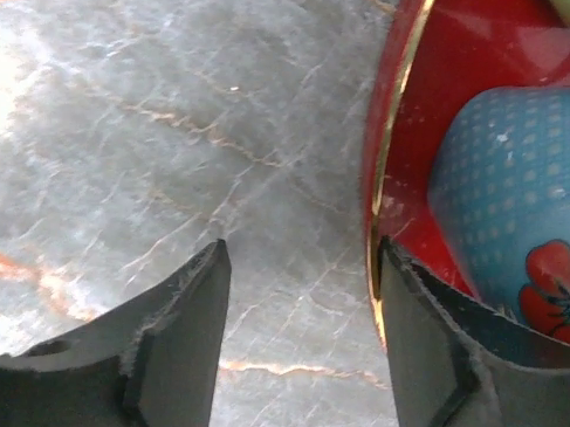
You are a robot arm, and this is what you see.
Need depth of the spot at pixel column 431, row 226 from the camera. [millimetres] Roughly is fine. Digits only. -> 163
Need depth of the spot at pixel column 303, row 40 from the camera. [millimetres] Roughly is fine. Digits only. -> 132
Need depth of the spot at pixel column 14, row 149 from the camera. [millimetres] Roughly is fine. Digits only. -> 126
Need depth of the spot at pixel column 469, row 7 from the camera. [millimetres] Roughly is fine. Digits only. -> 132
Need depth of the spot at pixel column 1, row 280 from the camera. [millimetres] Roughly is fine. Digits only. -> 142
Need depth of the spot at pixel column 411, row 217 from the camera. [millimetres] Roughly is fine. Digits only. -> 161
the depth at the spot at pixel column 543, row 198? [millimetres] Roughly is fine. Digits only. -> 104
